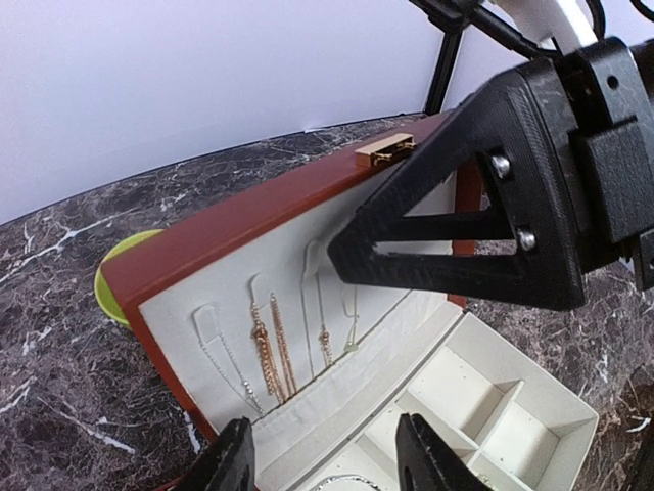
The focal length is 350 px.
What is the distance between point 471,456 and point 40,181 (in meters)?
0.628

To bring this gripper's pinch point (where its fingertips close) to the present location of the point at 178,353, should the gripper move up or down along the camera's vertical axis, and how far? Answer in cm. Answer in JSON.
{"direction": "up", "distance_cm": 2.1}

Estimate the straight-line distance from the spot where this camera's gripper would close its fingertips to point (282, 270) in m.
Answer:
0.059

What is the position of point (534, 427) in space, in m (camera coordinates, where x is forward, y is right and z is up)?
(0.264, 0.210, -0.175)

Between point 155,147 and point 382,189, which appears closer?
point 382,189

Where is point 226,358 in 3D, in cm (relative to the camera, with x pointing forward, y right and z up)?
(12.2, -3.4, -4.1)

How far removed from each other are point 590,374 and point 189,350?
432 millimetres

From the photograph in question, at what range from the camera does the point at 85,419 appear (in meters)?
0.234

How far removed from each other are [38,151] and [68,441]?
39.4 centimetres

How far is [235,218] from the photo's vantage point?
0.345ft

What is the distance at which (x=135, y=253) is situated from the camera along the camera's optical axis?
9.3 cm

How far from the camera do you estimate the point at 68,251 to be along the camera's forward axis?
362 mm

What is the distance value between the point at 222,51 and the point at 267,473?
1.738 feet

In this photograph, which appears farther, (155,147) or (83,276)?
(155,147)

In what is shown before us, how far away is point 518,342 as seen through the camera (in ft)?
1.115

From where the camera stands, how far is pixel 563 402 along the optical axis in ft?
0.783

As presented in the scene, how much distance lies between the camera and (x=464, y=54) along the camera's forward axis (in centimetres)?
69.3

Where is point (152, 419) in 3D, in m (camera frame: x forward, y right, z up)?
(0.248, -0.139, -0.146)

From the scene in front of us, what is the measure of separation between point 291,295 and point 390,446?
0.638ft

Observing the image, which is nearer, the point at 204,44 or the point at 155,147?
the point at 204,44

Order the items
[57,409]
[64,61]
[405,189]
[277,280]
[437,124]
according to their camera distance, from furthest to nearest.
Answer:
[64,61] → [57,409] → [437,124] → [277,280] → [405,189]

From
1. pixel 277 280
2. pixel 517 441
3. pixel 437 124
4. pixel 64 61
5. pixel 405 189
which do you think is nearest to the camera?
pixel 405 189

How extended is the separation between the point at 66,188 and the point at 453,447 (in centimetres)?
60.1

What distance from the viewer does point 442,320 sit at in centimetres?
28.1

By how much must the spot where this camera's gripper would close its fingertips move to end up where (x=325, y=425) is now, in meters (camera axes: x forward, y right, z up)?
(0.119, 0.002, -0.063)

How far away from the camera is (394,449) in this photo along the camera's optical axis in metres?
0.248

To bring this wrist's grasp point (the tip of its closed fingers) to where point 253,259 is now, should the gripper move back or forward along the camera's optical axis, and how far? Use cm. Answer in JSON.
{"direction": "forward", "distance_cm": 2.0}
